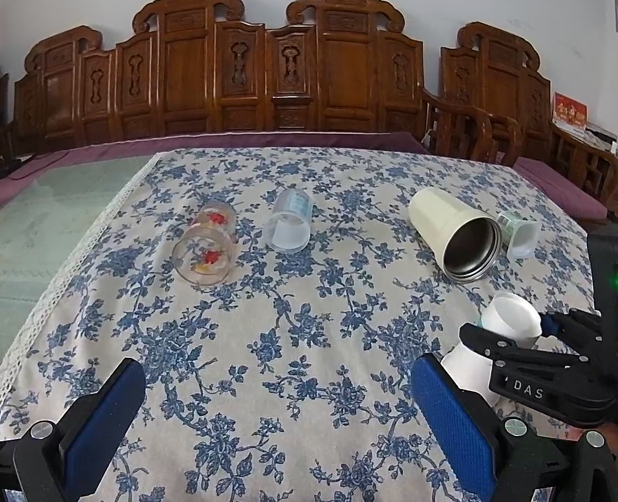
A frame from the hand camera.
Q1. camera to the spot at (374, 330) distance pls
A1. 32.3 cm.

Q2. Estimate the real-world distance between the spot at (163, 15) and the spot at (146, 451).
A2. 162.1 cm.

Q3. Which one is less deep in the scene, the spot at (448, 70) or the spot at (477, 452)?
A3. The spot at (477, 452).

Q4. Depth to the spot at (18, 104), please.
A4. 115.7 cm.

Q5. The spot at (163, 15) or the spot at (1, 240): which one is nearer the camera?
A5. The spot at (1, 240).

Q6. What depth does the camera see the spot at (146, 451) at?
A6. 19.7 cm.

Q7. Estimate the distance that separates the spot at (448, 70) and the spot at (477, 452).
A7. 166.1 cm.

